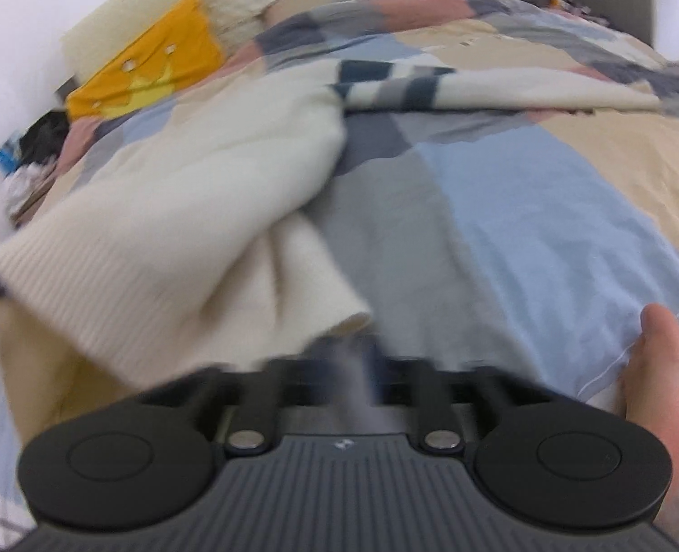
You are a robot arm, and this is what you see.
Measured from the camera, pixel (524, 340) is 153 millimetres away.
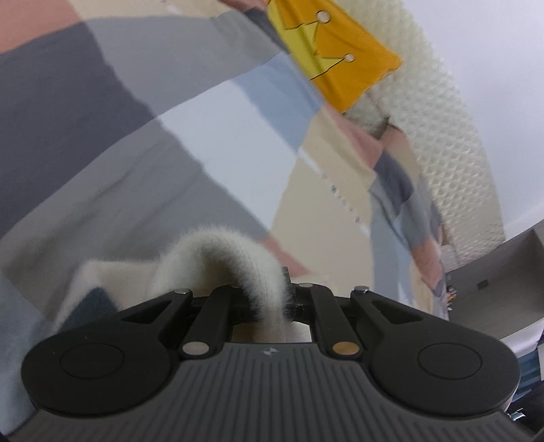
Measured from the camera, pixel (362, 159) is 685 millimetres away.
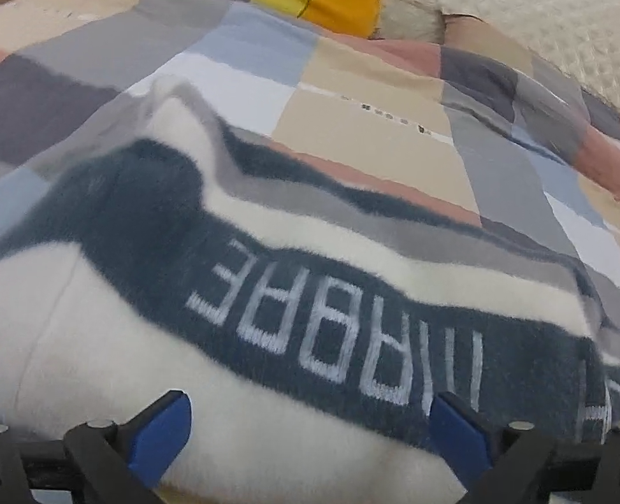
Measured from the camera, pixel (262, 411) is 171 millimetres away.
